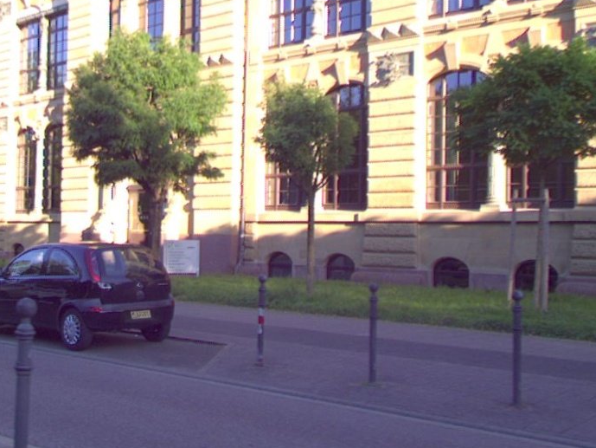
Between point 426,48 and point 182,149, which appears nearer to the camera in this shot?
point 182,149

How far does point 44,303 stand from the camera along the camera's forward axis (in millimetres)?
11804

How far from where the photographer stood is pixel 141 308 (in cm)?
1160

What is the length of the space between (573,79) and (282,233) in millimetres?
12681

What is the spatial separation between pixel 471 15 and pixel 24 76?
21123mm

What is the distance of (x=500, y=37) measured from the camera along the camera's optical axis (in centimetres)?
2193

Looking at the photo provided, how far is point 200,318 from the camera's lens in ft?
49.9

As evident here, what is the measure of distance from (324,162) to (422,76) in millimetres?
6438

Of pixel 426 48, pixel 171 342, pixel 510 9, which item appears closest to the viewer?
pixel 171 342

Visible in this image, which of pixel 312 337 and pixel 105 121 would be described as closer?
pixel 312 337

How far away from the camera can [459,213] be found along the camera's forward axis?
877 inches

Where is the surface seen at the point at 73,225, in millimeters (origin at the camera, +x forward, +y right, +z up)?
(31596, -8433, -60)

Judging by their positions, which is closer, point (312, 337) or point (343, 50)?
point (312, 337)

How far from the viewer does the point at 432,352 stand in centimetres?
1155

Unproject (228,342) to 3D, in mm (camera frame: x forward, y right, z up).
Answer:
(11958, -970, -1589)

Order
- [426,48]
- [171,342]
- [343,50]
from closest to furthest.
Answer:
[171,342] < [426,48] < [343,50]

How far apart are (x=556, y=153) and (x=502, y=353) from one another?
4.77 meters

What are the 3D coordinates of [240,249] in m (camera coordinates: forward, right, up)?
(26.60, -1.79, -0.76)

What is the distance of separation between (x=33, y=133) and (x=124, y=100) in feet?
54.5

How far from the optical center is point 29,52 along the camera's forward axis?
3654 centimetres

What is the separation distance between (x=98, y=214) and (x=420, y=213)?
517 inches

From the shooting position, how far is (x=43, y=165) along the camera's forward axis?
34318 millimetres

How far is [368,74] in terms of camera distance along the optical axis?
955 inches
